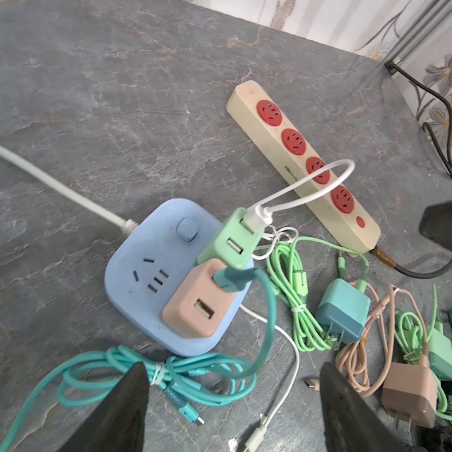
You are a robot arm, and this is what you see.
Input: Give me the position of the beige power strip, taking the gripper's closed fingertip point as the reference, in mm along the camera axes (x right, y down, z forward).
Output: [25, -180, 216]
